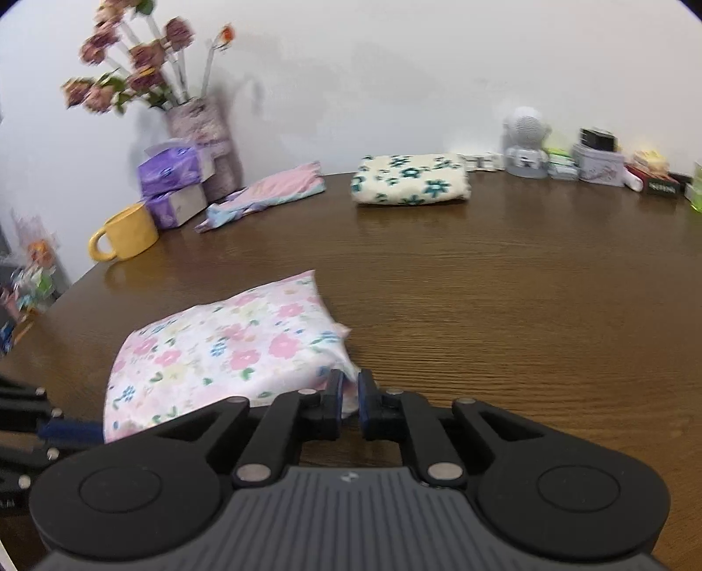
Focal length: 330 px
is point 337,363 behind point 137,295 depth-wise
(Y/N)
N
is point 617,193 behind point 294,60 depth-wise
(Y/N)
N
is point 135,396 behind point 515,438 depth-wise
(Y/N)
Y
